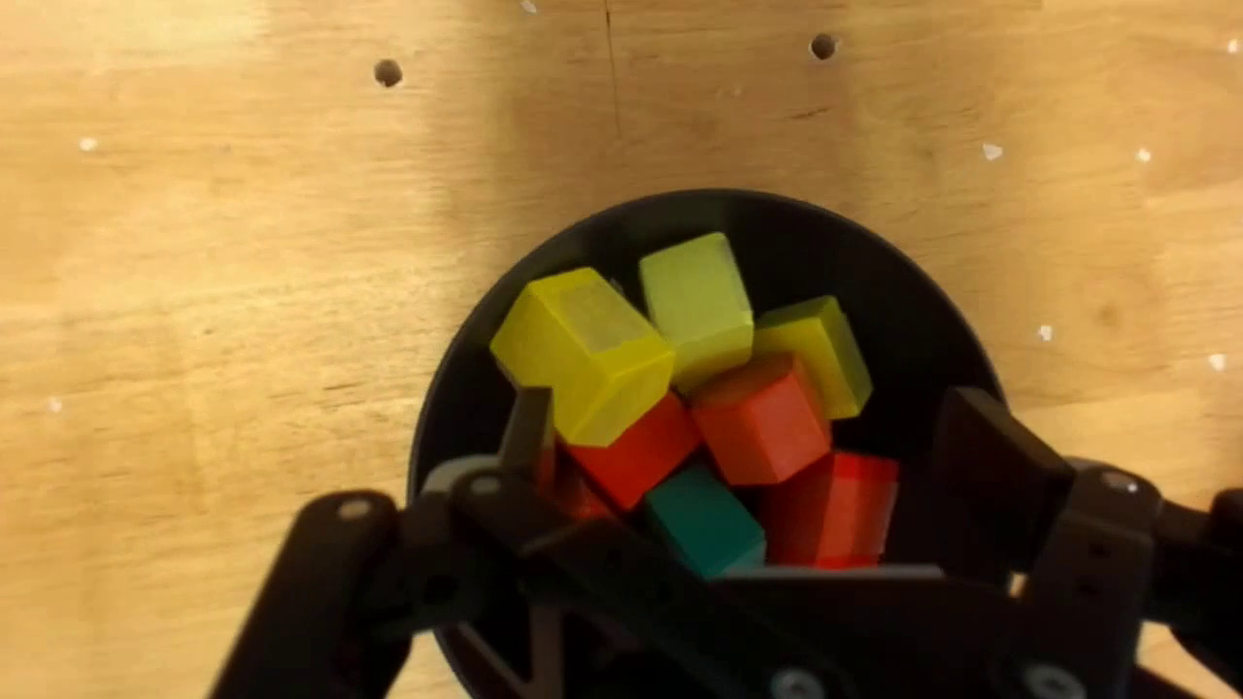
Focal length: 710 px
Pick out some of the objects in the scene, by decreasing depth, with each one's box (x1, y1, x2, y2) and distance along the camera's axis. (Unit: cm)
1. red block: [759, 452, 897, 568], 22.1 cm
2. green block: [645, 465, 766, 578], 21.9 cm
3. red block: [566, 392, 700, 511], 21.6 cm
4. black bowl: [408, 190, 1002, 697], 21.4 cm
5. yellow block: [755, 296, 873, 419], 21.2 cm
6. yellow block: [640, 233, 754, 392], 20.9 cm
7. red block: [691, 353, 831, 485], 20.2 cm
8. yellow block: [490, 268, 674, 447], 18.6 cm

